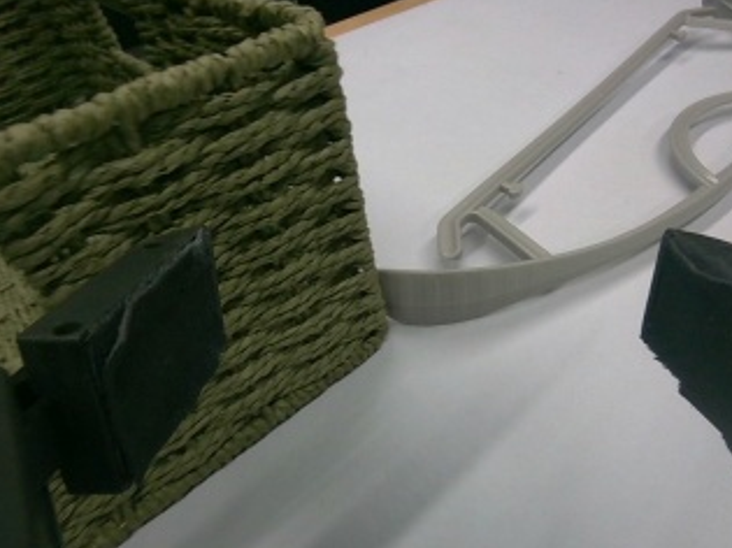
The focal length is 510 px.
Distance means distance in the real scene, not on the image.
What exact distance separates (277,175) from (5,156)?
60mm

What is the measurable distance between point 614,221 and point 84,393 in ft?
0.770

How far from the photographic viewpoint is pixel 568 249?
227 millimetres

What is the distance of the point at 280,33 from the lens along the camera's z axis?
0.407ft

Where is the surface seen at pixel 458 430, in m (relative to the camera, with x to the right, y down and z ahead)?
(0.031, 0.053, 0.167)

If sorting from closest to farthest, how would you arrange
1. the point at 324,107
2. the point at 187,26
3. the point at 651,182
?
the point at 324,107 → the point at 187,26 → the point at 651,182

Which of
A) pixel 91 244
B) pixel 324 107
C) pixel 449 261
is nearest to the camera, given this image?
pixel 91 244

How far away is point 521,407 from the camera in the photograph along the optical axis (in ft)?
0.557

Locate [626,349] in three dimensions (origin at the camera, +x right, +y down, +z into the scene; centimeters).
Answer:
(9.7, 2.8, 18.1)

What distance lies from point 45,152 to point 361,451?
0.398 ft

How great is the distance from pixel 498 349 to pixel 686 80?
0.944 feet

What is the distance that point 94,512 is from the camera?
0.148 meters

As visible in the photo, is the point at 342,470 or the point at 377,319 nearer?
the point at 342,470

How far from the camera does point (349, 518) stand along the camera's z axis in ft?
0.497

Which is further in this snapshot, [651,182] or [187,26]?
[651,182]

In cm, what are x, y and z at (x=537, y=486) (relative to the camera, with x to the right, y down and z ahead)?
(5.2, 6.5, 14.9)

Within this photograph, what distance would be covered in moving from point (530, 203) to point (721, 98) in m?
0.172

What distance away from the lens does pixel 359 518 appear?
151 mm

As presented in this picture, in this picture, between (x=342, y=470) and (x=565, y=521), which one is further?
(x=342, y=470)

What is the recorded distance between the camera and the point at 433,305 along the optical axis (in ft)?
0.671

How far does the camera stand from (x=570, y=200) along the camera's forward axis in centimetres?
25.3

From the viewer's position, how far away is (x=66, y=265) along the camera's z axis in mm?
115
